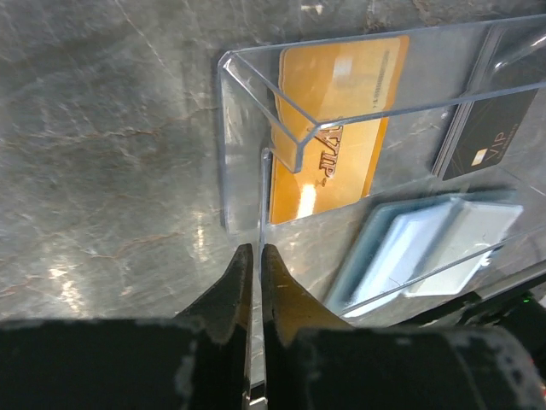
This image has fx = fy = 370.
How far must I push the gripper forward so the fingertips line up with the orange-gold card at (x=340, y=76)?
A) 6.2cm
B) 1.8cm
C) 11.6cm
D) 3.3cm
A)
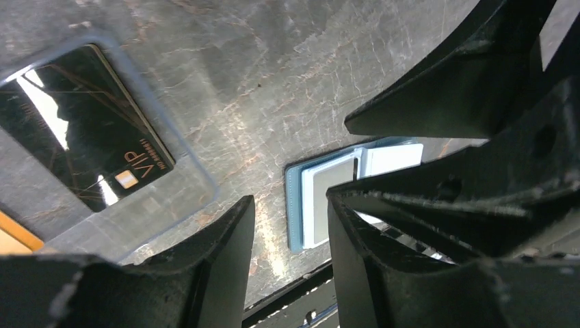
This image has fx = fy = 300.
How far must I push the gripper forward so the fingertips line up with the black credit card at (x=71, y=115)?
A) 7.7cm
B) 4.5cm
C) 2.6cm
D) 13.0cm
B)
